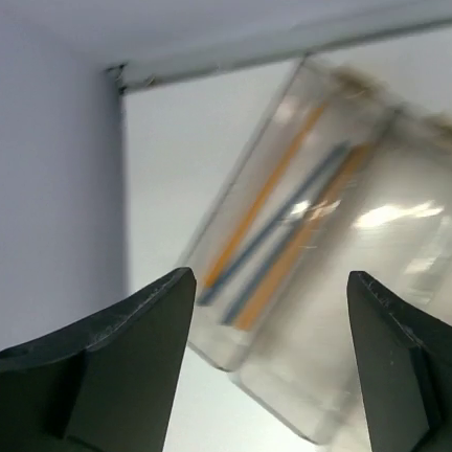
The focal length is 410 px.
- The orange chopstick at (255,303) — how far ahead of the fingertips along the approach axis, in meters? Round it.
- around 0.10 m
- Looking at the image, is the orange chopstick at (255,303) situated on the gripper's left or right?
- left
